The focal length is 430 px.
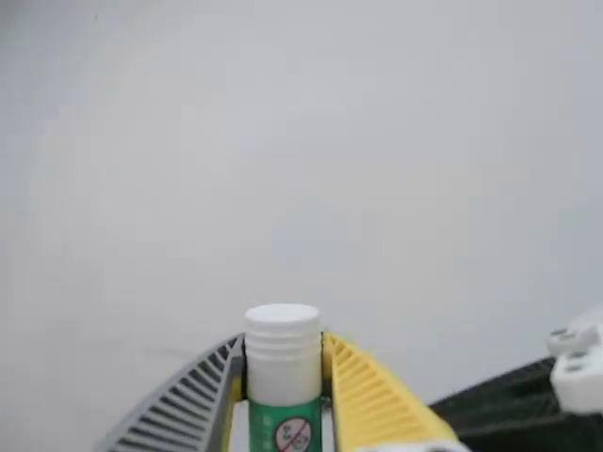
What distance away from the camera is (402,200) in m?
0.68

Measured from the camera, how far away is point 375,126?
0.70m

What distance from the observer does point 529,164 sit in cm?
61.5

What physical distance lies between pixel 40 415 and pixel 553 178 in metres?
1.12

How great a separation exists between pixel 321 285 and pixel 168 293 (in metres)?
0.33

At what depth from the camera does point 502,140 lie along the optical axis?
630mm

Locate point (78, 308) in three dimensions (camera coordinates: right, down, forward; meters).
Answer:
(-0.479, 0.197, 0.971)

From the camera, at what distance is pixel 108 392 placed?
2.903 ft

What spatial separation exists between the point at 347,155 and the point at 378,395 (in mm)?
632

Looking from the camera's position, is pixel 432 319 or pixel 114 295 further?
pixel 114 295

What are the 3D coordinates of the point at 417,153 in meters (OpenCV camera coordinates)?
(0.201, -0.106, 0.680)

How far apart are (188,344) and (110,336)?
214mm

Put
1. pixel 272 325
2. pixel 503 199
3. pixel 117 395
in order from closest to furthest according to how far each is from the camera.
1. pixel 272 325
2. pixel 503 199
3. pixel 117 395

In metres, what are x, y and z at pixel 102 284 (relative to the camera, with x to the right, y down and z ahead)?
(-0.416, 0.141, 0.947)

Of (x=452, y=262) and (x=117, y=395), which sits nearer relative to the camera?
(x=452, y=262)

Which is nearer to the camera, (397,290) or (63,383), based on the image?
(397,290)

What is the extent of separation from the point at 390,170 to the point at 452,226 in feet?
0.42

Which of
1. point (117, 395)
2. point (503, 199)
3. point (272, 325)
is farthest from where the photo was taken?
point (117, 395)

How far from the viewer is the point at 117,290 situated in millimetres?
923

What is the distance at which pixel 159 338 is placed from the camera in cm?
84.5

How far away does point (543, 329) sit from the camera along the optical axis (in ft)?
1.89

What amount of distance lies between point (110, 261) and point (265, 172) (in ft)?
1.38

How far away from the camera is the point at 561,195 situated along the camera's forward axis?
592 mm
